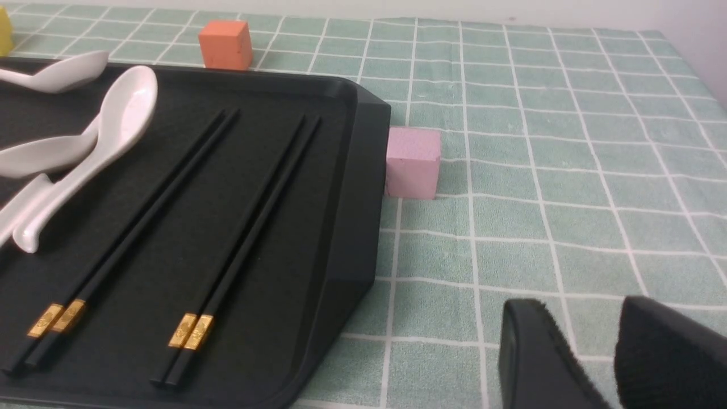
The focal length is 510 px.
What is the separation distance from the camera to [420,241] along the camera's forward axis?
32.0 centimetres

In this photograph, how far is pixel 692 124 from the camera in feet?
1.412

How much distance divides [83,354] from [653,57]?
55.4cm

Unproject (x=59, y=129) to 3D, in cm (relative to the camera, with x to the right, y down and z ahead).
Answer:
(-23.2, -6.1, 39.5)

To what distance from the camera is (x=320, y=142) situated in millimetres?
392

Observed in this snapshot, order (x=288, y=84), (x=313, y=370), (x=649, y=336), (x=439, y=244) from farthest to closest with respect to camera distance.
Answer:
(x=288, y=84), (x=439, y=244), (x=313, y=370), (x=649, y=336)

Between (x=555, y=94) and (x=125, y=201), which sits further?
(x=555, y=94)

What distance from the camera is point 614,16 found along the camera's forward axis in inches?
22.35

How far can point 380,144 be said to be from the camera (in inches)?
13.80

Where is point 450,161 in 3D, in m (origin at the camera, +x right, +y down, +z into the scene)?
(0.064, -0.035, 0.382)

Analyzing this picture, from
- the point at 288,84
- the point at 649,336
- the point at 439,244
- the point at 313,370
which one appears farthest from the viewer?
the point at 288,84

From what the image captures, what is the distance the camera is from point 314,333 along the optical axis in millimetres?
248

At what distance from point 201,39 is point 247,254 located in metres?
0.236

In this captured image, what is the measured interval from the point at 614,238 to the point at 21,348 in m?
0.338

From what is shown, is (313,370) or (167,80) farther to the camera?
(167,80)

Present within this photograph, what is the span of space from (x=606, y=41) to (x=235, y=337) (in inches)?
19.49

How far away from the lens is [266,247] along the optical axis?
31.1 cm

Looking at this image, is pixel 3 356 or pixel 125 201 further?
pixel 125 201

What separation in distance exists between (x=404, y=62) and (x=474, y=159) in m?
0.163

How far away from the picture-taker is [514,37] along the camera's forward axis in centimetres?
55.2

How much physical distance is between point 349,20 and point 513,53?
18.4 cm

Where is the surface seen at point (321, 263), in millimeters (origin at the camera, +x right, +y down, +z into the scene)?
(-25, 32, 300)

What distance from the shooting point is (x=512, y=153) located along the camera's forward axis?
0.392 meters
